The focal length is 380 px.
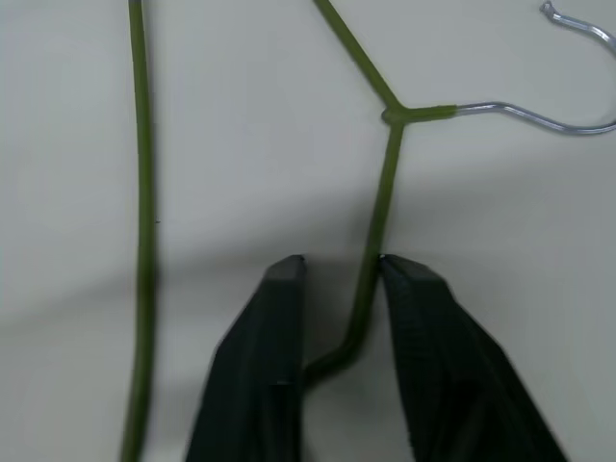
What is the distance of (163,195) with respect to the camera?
10.8 cm

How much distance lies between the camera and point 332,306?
98mm

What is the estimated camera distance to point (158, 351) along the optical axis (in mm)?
95

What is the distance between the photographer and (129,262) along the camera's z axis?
0.338 feet

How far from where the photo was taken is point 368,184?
109 mm

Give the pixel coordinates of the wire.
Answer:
(380, 192)

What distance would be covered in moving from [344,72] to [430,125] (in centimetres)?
3.2

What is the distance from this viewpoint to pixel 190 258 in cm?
10.3

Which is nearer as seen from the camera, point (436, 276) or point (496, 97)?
point (436, 276)

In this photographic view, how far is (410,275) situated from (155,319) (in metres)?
0.065

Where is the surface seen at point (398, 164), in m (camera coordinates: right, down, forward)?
(0.028, -0.019, 0.111)

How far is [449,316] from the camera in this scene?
2.80 inches

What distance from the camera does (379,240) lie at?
103mm

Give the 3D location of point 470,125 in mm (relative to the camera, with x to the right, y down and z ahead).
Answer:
(51, -32, 115)

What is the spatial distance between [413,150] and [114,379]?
0.334 ft
